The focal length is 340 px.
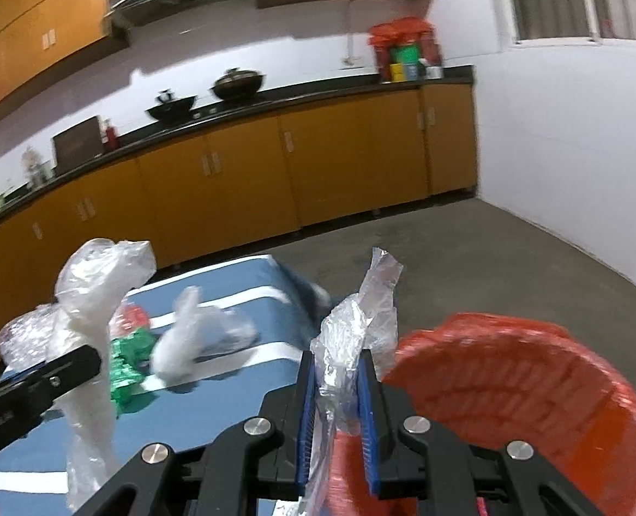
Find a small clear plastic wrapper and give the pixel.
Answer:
(357, 327)

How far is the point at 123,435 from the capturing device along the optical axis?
0.850 ft

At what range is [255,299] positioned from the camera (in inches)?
17.70

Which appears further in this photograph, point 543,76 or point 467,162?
point 467,162

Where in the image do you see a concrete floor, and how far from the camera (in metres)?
[556,272], 1.134 metres

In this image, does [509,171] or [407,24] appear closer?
[509,171]

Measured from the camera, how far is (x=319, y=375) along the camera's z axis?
116mm

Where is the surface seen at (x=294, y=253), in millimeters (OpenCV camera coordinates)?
(-119, -23, 1724)

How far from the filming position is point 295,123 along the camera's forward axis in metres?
1.589

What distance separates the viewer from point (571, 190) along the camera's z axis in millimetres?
1196

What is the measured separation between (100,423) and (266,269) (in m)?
0.396

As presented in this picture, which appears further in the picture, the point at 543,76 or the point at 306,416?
the point at 543,76

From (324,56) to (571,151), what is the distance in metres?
1.595

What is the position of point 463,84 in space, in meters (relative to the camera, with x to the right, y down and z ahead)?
(0.826, -1.028, 1.644)

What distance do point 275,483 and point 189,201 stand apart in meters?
1.730

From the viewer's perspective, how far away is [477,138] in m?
1.794

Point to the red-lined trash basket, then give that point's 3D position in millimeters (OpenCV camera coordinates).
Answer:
[518, 408], at (229, 172, 307)

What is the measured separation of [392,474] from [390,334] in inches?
2.83

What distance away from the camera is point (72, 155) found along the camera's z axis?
5.697 ft

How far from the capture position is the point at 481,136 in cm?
174.8
